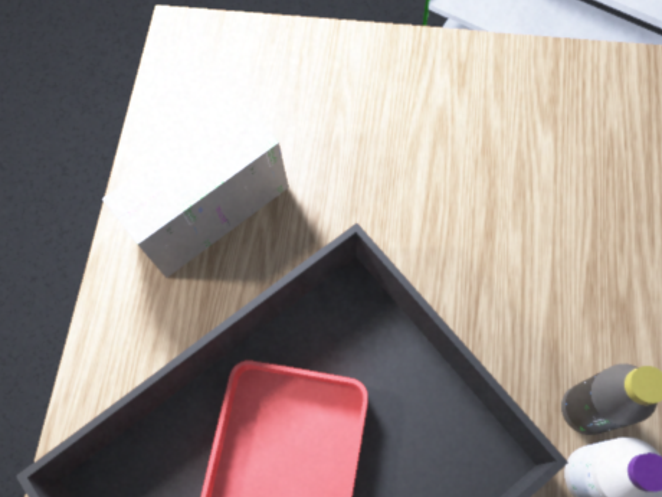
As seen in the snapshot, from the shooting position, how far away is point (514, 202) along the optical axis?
2.451 feet

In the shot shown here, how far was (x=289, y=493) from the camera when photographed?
635mm

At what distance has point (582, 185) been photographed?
75.2cm

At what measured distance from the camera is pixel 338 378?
65.1 cm

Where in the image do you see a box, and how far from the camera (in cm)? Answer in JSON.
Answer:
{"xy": [202, 189], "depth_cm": 65.3}

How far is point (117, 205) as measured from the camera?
65.1 centimetres

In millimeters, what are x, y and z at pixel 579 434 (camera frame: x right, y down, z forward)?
(251, 188, 651)

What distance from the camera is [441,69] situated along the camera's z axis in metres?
0.816

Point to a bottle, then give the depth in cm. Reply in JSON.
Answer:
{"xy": [613, 398], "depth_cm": 54.5}

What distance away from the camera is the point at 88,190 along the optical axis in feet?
5.868

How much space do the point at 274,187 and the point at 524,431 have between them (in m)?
0.370

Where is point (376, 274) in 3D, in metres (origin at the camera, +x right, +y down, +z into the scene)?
(0.049, 0.029, 0.701)

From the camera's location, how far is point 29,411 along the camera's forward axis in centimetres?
157.3
